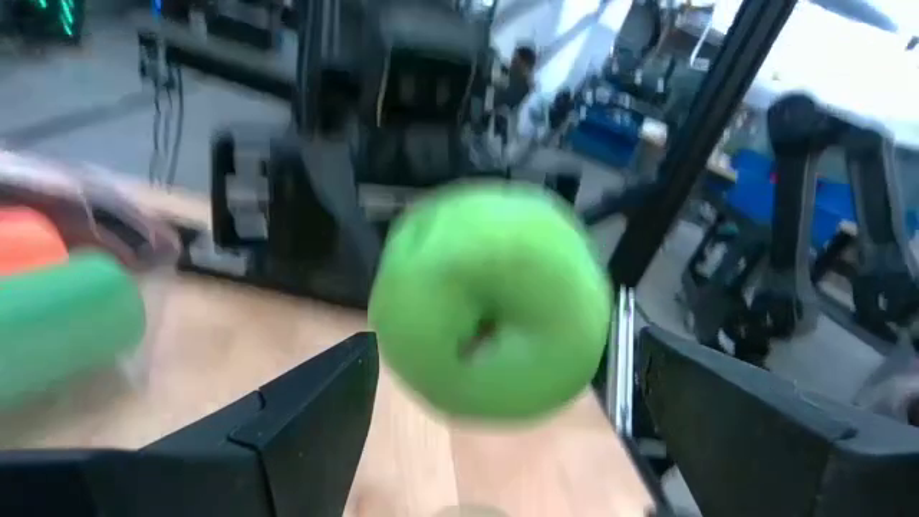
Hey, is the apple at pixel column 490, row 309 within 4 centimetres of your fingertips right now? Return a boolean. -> True
